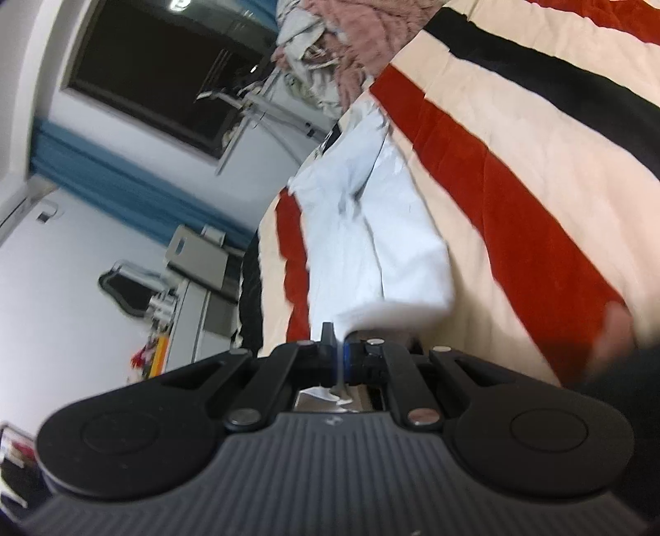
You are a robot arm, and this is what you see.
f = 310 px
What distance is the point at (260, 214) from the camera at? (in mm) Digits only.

2128

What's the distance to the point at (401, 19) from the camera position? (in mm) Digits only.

891

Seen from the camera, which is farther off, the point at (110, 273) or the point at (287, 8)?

point at (110, 273)

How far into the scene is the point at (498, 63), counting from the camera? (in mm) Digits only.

361

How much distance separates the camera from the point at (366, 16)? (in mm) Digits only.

870

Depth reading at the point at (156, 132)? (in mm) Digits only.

1660

